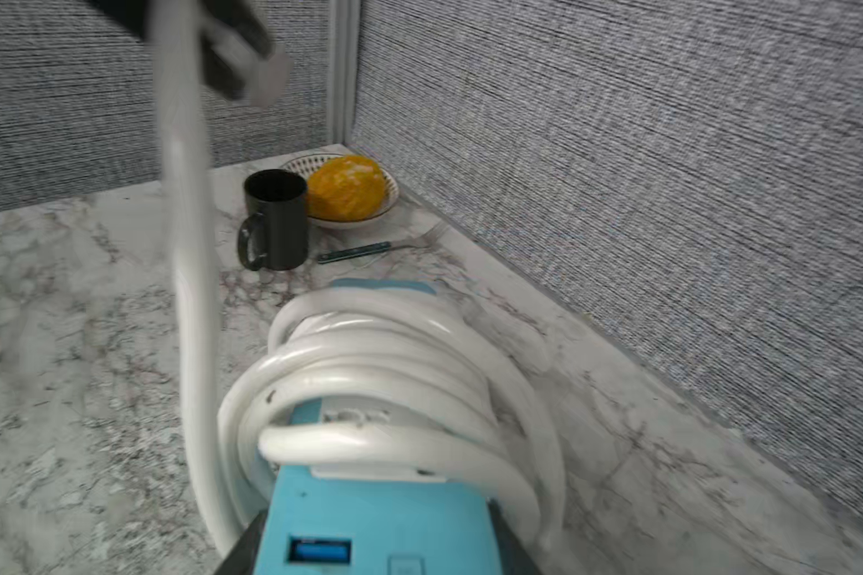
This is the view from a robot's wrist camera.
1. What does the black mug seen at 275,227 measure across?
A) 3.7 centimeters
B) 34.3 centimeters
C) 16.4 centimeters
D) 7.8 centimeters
D
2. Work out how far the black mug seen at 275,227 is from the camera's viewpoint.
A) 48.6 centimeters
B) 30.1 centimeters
A
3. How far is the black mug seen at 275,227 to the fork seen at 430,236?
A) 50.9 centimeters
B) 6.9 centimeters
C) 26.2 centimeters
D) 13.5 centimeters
C
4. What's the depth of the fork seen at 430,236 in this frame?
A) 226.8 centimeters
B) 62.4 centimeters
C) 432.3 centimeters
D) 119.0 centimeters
B
